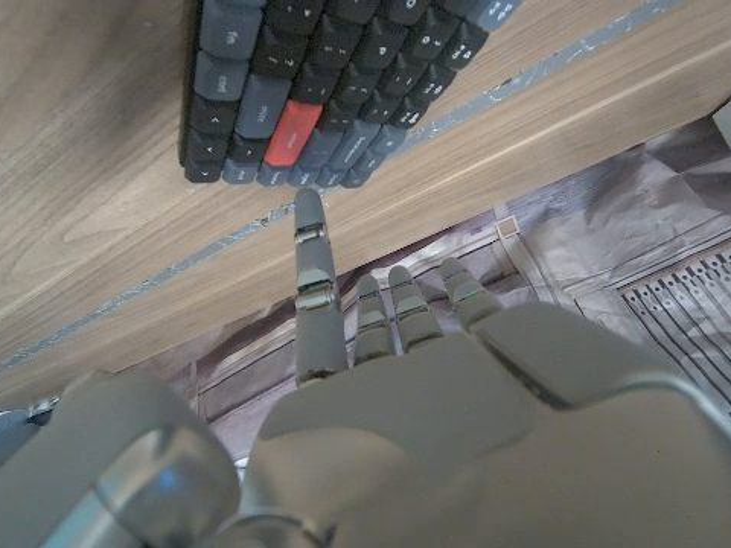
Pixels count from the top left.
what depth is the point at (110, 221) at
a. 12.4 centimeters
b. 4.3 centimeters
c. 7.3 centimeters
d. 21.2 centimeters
d
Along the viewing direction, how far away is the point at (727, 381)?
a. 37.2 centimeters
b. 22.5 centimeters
a
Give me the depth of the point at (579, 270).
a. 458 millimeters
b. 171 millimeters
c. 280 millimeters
a
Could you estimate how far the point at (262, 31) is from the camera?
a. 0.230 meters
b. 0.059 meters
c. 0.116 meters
c
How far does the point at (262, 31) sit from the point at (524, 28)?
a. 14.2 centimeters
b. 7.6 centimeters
a
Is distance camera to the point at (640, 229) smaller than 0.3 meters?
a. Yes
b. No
b
